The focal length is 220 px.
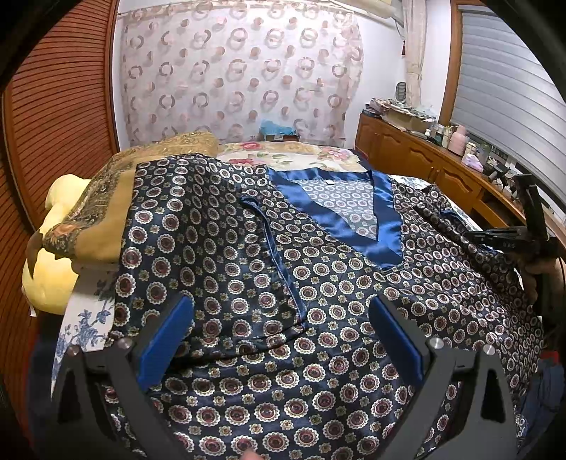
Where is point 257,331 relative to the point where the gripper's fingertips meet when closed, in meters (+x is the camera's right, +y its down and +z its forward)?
(-0.017, 0.036, 0.019)

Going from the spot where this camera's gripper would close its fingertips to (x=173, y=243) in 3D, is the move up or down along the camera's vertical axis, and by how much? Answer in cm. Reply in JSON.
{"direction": "up", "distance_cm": 2.9}

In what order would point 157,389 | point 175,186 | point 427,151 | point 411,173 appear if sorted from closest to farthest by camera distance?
1. point 157,389
2. point 175,186
3. point 427,151
4. point 411,173

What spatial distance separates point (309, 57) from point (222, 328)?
83.27 inches

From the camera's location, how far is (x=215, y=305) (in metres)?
0.158

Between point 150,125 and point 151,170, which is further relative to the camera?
point 150,125

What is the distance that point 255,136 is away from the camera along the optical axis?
185.6cm

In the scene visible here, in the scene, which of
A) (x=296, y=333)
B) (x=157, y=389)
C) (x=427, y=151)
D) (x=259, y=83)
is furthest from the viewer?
(x=259, y=83)

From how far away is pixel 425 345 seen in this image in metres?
0.061

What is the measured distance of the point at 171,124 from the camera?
1.586 metres

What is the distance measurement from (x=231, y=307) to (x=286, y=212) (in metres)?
0.145

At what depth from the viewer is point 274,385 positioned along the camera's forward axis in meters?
0.121

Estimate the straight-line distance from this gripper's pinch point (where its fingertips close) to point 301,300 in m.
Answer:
0.047

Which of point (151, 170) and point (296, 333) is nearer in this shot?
point (296, 333)

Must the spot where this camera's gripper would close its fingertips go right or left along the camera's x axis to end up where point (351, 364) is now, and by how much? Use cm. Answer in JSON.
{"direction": "right", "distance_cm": 5.1}

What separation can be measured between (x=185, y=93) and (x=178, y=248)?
1935 millimetres

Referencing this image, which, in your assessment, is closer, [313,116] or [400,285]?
[400,285]

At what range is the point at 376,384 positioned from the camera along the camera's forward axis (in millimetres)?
120

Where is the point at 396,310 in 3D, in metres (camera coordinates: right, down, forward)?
(0.053, 0.035, 0.086)

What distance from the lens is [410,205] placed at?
0.330m

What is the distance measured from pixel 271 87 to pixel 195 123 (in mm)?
742

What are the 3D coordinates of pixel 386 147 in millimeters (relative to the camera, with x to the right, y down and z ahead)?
(923, -769, 1622)

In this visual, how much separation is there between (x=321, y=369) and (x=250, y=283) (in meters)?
0.093

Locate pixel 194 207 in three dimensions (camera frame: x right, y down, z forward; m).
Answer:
(-0.079, -0.026, 0.189)

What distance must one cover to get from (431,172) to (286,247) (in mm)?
1483

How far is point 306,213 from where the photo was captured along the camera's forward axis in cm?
27.5

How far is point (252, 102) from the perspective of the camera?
1.654 m
